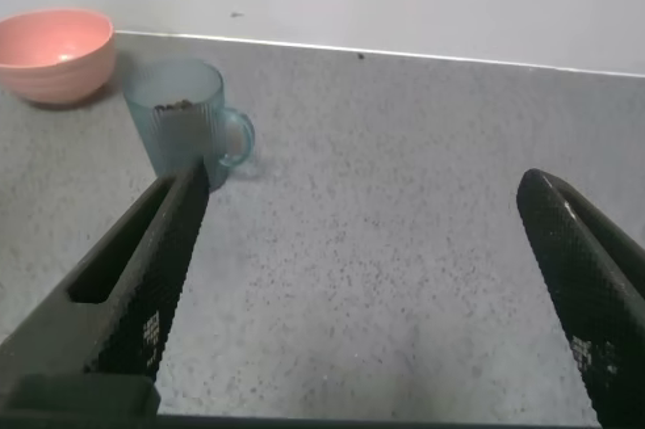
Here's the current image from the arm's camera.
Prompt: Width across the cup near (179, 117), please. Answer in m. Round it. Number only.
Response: 0.08

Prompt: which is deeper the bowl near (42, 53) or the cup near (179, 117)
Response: bowl

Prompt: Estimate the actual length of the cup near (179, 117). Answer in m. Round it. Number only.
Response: 0.13

